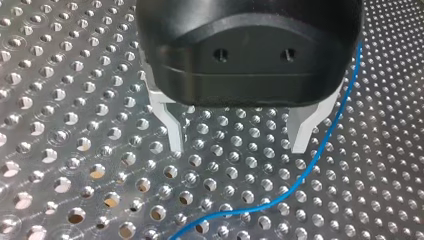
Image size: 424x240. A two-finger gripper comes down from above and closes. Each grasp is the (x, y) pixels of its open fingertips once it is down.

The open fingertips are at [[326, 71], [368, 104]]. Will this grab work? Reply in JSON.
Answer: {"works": false, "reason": "off_balance"}

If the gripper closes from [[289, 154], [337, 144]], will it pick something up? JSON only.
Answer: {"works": false, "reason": "slips"}

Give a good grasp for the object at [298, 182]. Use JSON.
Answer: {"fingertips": [[307, 126], [332, 148]]}

